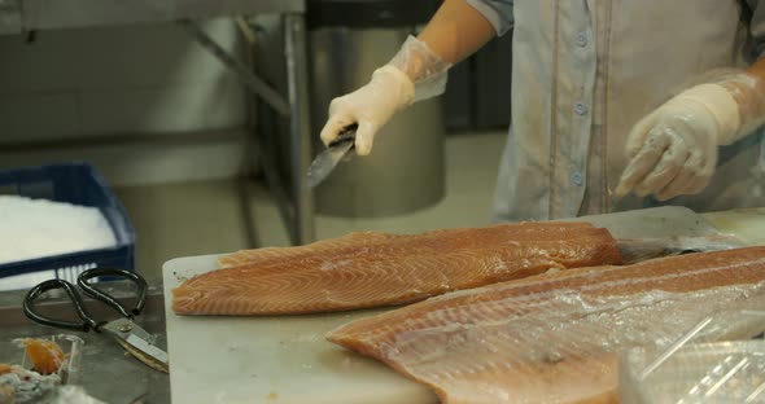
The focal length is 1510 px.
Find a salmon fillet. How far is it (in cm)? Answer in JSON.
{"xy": [390, 269], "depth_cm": 181.1}
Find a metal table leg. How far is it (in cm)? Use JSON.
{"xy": [298, 124], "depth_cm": 304.8}
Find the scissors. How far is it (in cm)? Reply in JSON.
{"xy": [110, 328], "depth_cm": 175.7}
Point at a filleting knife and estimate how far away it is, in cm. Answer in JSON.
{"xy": [331, 156], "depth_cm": 198.7}
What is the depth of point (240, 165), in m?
4.04
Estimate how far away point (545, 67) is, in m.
2.11
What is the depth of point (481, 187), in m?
3.94
